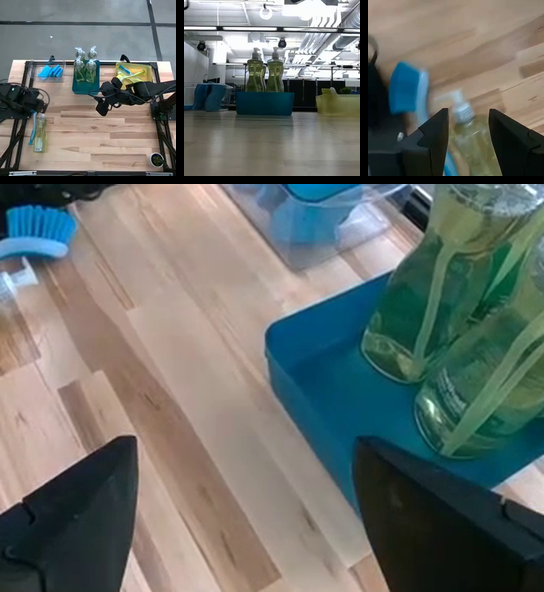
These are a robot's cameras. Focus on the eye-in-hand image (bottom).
- How far does the teal bin at <323, 383> sit from the gripper fingertips?
- 35.5 cm
